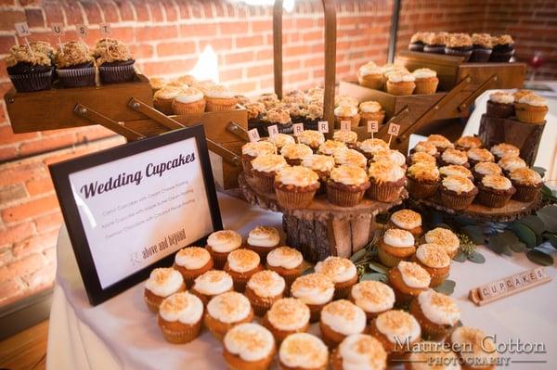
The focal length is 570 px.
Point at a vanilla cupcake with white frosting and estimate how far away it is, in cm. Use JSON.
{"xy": [226, 312], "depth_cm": 75.2}
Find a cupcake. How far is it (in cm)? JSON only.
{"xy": [180, 317], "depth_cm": 75.2}
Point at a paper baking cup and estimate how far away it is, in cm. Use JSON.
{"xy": [77, 77], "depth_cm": 95.7}
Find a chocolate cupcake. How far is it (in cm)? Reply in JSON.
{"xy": [30, 67], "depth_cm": 91.3}
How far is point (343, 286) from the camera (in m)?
0.829
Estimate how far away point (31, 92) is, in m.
0.929
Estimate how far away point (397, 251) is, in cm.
89.2
